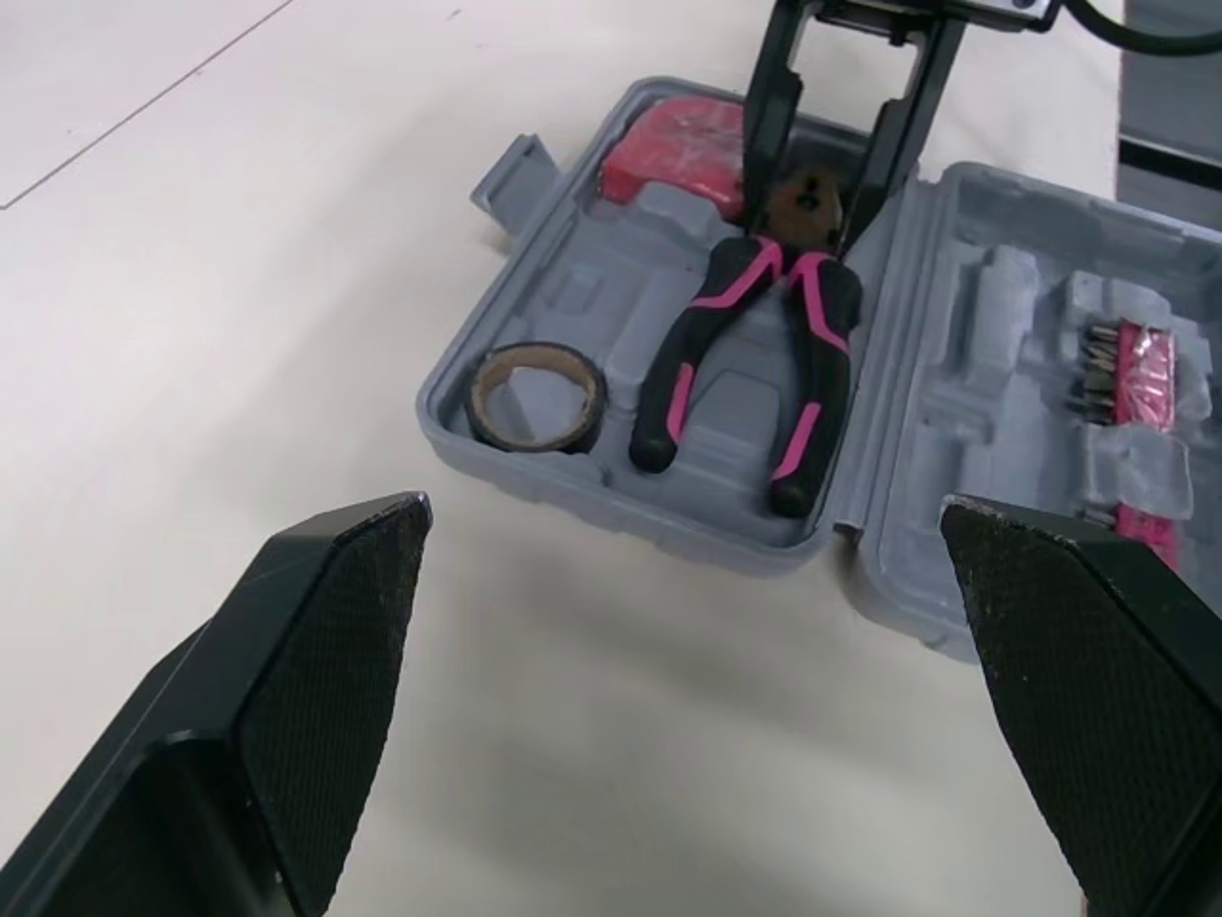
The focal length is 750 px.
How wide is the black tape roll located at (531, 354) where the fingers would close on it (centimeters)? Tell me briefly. About 4.1 cm across.
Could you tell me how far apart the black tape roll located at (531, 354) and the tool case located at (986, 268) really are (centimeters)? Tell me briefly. Roughly 16.3 cm in a straight line.
